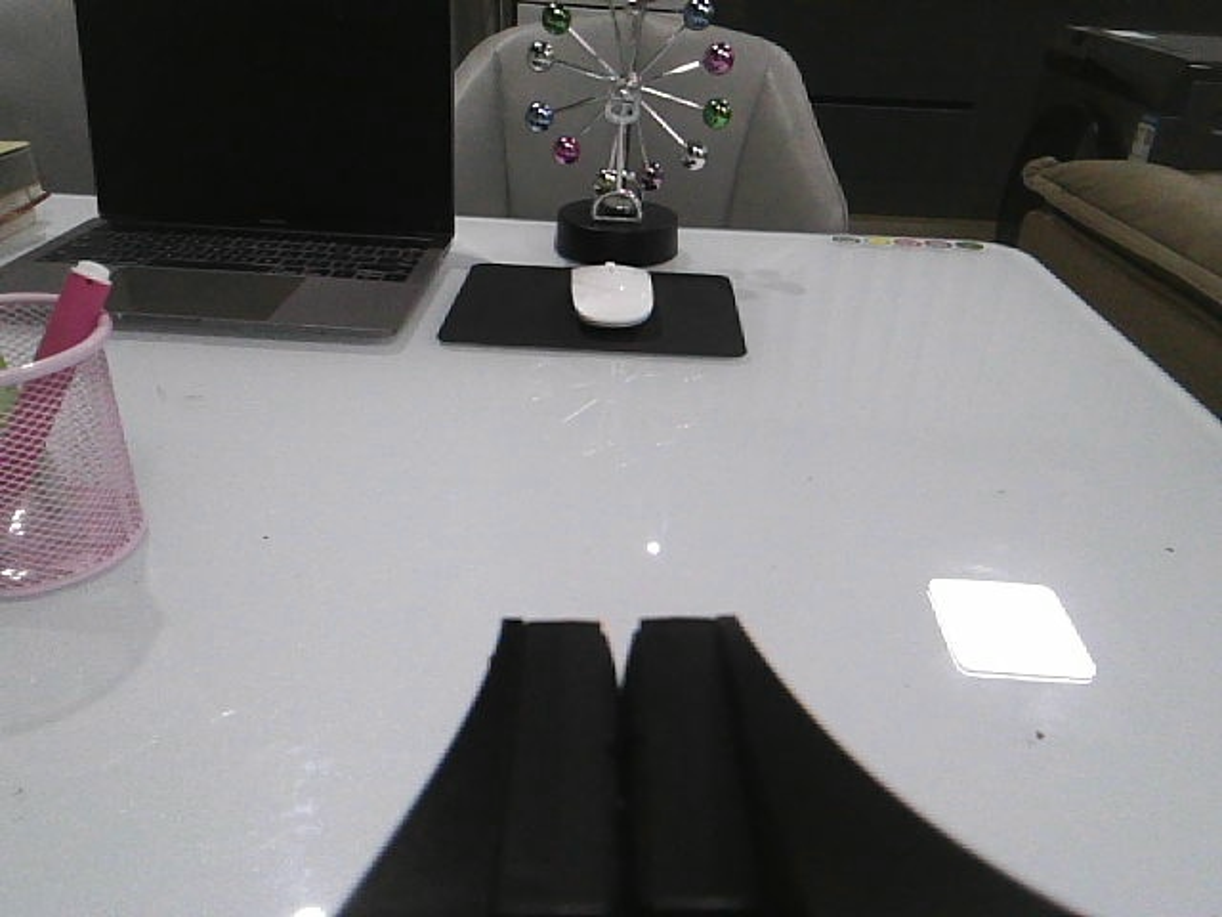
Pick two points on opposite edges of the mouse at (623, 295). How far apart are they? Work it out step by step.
True size ≈ 5.6 cm
Endpoints: (571, 295), (652, 295)
Apparent size = 652 − 571 = 81 px
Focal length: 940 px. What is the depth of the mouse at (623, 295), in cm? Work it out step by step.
Depth = focal length × true size ÷ apparent size = 940 × 5.6 ÷ 81 = 65.0 cm
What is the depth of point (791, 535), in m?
0.45
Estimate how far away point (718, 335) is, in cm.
65.3
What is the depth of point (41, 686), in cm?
34.2
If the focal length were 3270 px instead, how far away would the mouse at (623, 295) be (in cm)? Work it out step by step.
Depth = focal length × true size ÷ apparent size = 3270 × 5.6 ÷ 81 = 226.1 cm
